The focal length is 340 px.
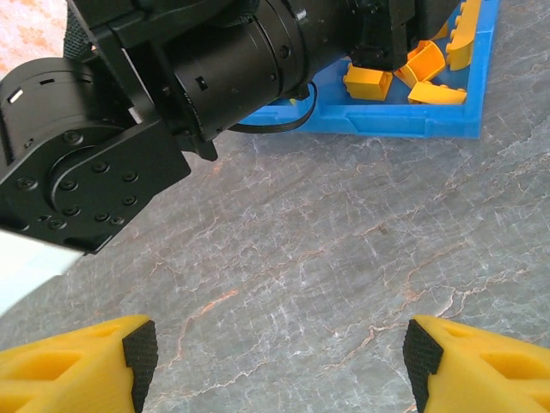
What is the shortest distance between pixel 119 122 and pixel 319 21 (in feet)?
0.354

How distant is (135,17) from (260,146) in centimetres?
31.2

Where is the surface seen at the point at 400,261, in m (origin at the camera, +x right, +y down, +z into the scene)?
(0.113, 0.054, 0.312)

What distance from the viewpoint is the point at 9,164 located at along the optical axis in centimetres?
12.1

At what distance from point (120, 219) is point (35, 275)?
0.154 ft

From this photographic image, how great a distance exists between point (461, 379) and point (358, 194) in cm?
29.2

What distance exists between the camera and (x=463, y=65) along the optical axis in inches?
13.05

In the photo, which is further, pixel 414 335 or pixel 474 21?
pixel 474 21

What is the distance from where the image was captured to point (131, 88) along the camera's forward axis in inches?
5.19

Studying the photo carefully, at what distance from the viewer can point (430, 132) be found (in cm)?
30.4

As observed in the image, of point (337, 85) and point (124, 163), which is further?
point (337, 85)

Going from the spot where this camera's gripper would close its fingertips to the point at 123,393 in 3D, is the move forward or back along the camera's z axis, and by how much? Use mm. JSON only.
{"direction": "back", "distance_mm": 18}

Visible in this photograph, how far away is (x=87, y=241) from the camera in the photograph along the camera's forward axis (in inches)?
6.22

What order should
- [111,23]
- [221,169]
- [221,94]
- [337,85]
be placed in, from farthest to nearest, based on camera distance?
[221,169], [337,85], [221,94], [111,23]

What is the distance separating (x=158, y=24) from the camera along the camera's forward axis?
4.94 inches

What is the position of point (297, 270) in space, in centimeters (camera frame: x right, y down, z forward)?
(2.0, 7.1, 35.5)

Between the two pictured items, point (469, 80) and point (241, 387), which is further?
point (241, 387)

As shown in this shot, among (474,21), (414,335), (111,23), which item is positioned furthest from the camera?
(474,21)

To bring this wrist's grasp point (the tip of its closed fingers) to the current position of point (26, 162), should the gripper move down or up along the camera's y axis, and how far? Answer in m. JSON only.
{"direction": "up", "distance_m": 0.050}

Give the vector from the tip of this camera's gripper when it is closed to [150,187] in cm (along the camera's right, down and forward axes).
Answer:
(-5.8, -4.3, 5.7)

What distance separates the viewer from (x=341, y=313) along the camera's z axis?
0.321 metres

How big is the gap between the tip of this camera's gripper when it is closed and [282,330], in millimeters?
267

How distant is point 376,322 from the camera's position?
11.99 inches

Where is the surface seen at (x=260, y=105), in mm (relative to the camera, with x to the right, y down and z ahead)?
(-9, -51, 175)

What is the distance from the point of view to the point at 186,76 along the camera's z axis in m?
0.144

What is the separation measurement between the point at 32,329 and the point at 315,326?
1.575 feet

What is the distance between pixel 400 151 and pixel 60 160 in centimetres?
30.4
